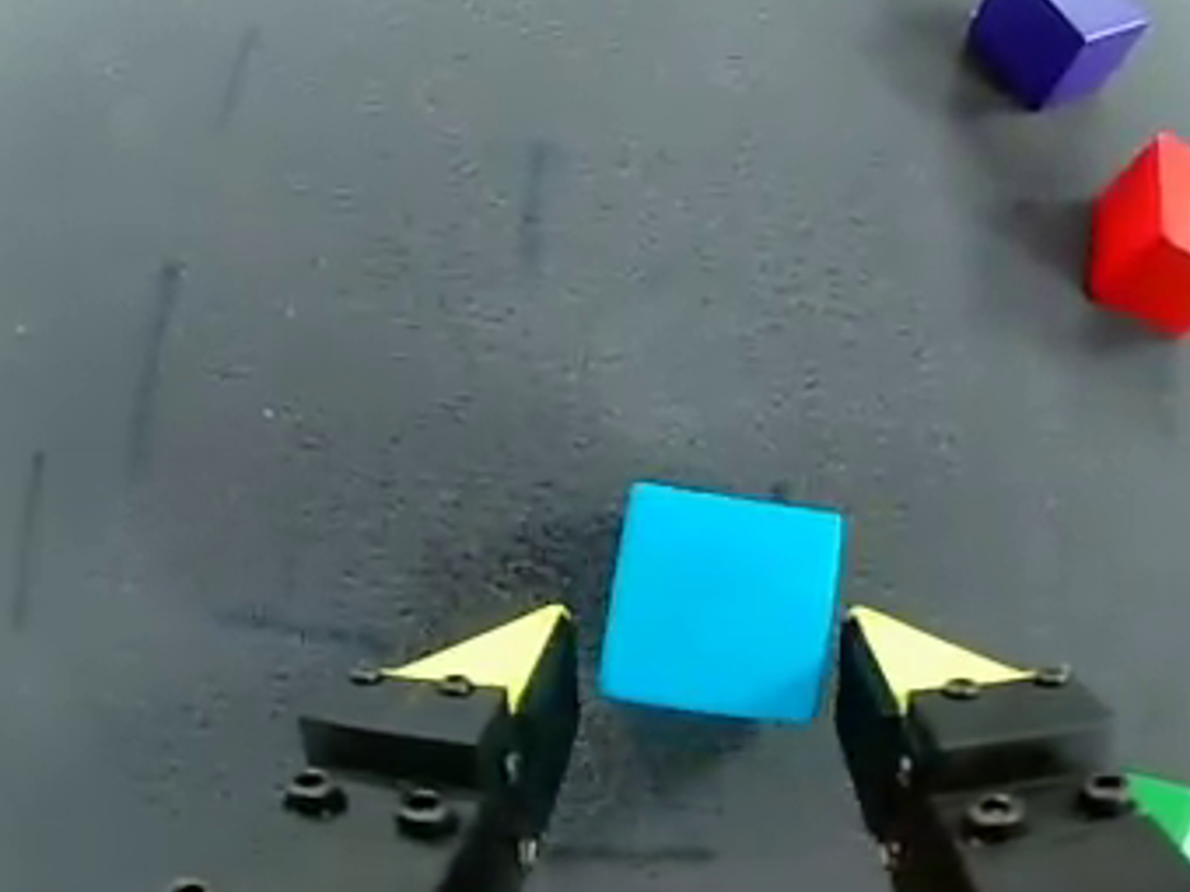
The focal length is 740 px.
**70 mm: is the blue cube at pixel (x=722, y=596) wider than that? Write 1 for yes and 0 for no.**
0

